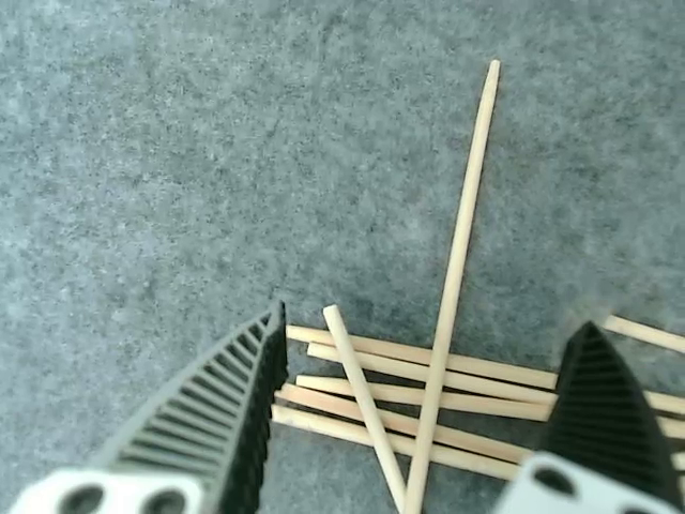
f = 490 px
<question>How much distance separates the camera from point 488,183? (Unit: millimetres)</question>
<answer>172 millimetres.</answer>
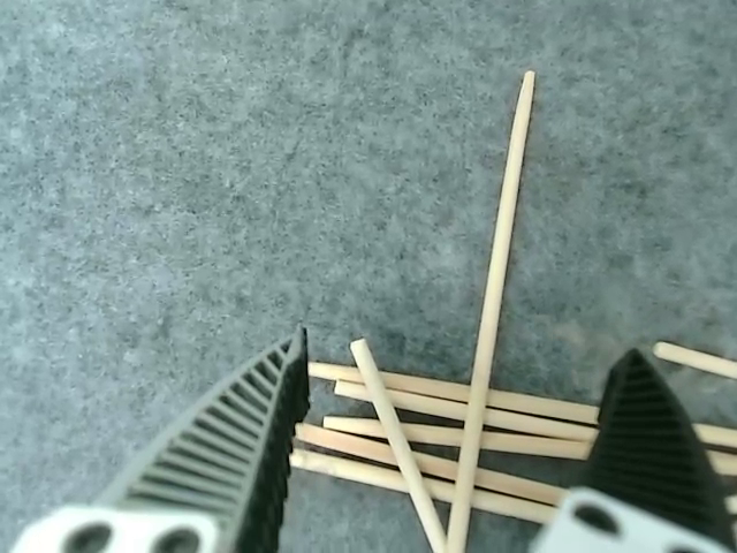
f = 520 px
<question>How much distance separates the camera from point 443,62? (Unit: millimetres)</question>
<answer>172 millimetres.</answer>
